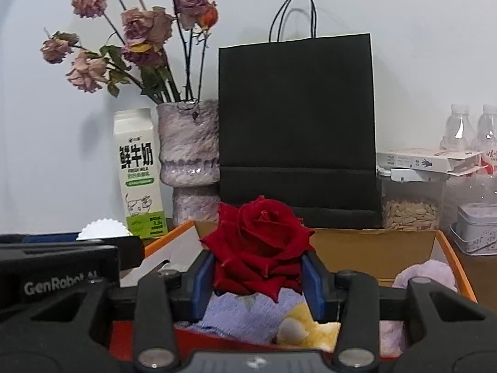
(1) farther from camera: the milk carton at (138, 168) or the purple cloth at (250, 319)?
Solution: The milk carton.
(2) From the image, estimate how long the milk carton at (138, 168) really is. I need it in mm. Roughly is fine.
Solution: 235 mm.
